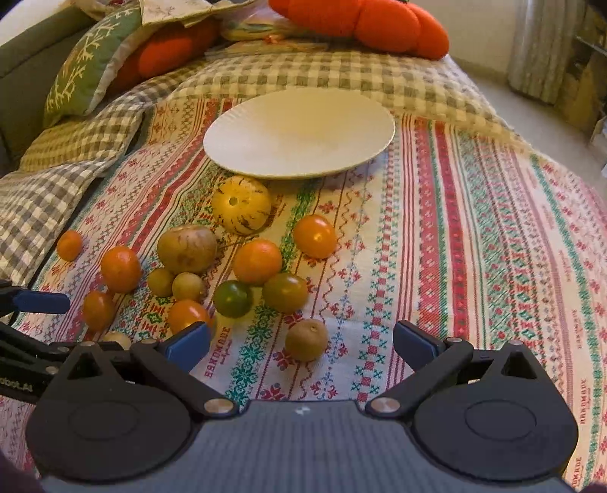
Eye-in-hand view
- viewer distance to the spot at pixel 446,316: 7.6 inches
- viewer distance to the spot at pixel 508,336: 6.8 inches
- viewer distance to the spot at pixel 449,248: 9.0 inches
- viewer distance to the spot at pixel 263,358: 7.3 inches
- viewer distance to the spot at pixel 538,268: 8.0 inches
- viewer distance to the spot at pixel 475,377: 3.0 inches
